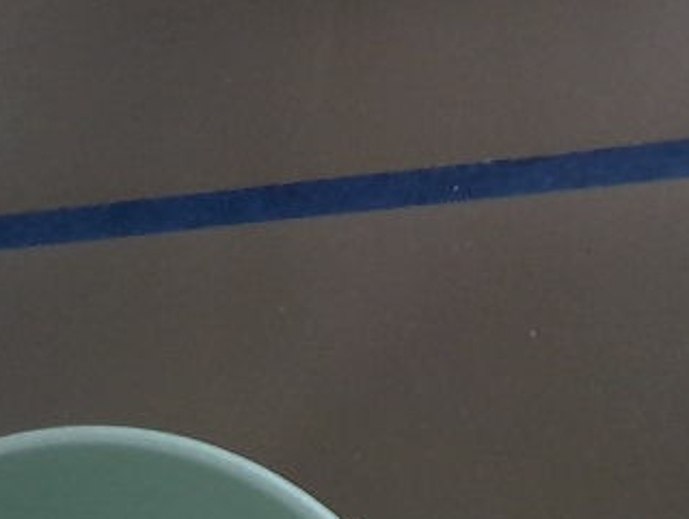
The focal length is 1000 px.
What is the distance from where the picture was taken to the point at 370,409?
24.4cm

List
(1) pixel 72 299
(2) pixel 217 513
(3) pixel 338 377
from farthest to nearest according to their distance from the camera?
(1) pixel 72 299 → (3) pixel 338 377 → (2) pixel 217 513

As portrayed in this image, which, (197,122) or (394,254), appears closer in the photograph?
(394,254)

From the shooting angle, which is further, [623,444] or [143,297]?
[143,297]

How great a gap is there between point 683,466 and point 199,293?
0.129m

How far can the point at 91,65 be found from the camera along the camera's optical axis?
0.961ft

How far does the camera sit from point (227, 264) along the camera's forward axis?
0.869 ft

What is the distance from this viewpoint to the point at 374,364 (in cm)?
24.7

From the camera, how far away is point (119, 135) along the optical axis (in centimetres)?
28.5

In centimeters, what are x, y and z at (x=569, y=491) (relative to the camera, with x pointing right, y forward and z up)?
(5.2, 22.7, -5.4)

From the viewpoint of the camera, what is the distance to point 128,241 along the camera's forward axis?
274 mm

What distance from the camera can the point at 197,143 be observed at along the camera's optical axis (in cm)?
27.8

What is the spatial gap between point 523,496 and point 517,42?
4.60 inches

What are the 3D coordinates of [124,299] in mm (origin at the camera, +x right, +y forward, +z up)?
(-58, 270, -11)

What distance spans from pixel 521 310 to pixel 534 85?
0.195 ft

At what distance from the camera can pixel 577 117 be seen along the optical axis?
0.252m

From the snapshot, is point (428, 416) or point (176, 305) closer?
point (428, 416)

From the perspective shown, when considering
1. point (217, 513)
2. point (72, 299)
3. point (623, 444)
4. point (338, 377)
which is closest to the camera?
point (217, 513)

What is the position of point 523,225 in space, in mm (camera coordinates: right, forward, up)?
(45, 247, 8)

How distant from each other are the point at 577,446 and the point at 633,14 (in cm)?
11.2

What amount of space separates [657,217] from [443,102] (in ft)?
0.207

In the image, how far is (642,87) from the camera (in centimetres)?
25.0

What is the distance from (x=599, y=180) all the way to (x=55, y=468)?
143 millimetres
